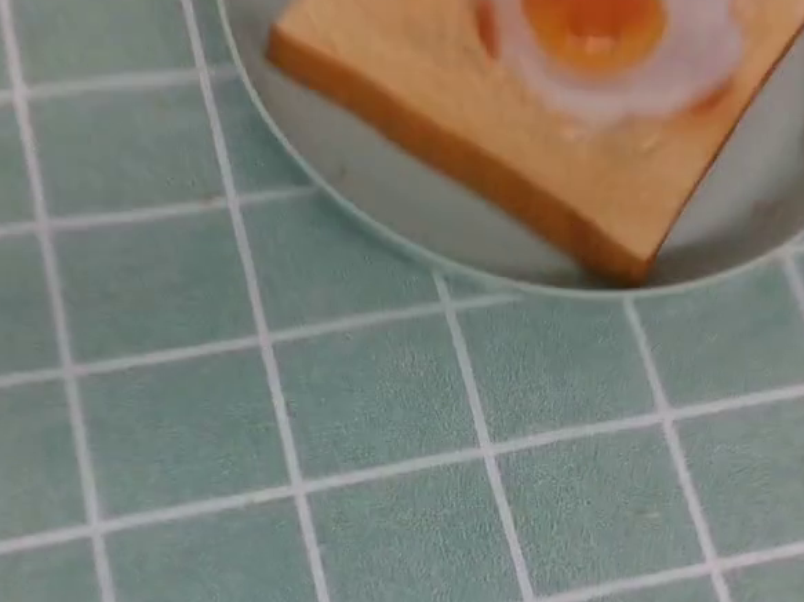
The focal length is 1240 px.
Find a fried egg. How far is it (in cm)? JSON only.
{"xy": [610, 29], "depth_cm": 32.3}
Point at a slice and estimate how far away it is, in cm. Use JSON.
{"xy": [377, 40], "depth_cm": 32.4}
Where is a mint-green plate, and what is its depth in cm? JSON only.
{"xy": [793, 157], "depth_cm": 35.7}
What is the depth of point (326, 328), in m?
0.320
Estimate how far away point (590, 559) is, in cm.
30.7
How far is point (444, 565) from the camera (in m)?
0.301
